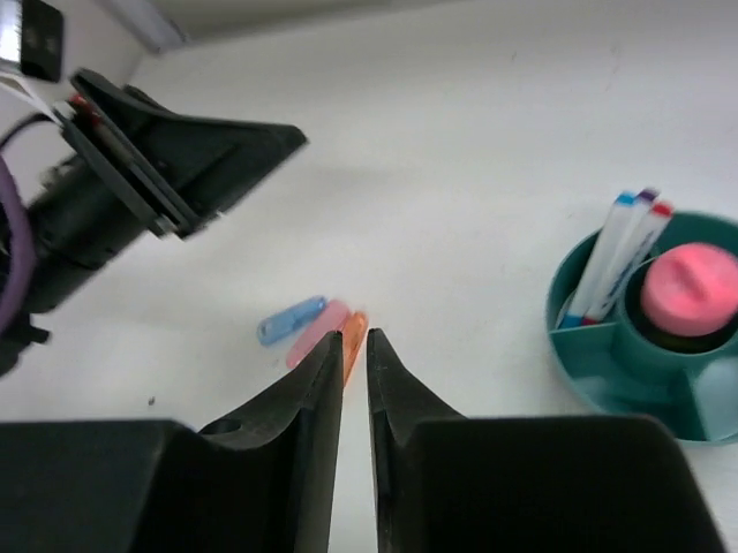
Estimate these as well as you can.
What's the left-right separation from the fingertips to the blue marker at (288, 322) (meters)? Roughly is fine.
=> Estimate: 0.08 meters to the left.
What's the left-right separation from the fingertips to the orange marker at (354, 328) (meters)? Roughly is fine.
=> Estimate: 0.01 meters to the left.
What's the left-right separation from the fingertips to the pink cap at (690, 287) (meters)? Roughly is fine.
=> Estimate: 0.16 meters to the right.
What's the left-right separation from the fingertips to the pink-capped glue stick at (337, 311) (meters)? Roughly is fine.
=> Estimate: 0.03 meters to the left.
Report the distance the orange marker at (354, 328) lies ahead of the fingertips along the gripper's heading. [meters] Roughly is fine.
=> 0.18 meters ahead.
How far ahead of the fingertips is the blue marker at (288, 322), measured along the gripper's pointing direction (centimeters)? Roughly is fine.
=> 20 centimeters ahead.
